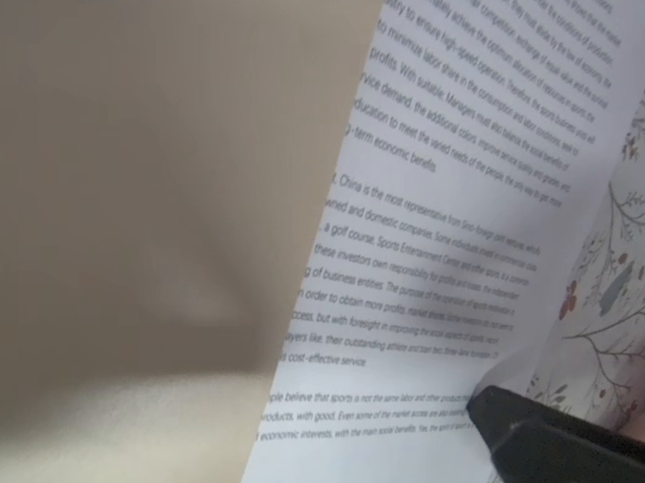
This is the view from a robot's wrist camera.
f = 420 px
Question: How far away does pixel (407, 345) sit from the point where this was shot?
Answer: I'd estimate 17 cm.

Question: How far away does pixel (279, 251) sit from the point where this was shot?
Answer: I'd estimate 12 cm.

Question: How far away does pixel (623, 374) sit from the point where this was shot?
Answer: I'd estimate 33 cm.

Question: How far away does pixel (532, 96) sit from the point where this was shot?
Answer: I'd estimate 18 cm.

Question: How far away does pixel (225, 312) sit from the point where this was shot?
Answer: I'd estimate 11 cm.

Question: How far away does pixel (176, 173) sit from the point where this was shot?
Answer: I'd estimate 9 cm.

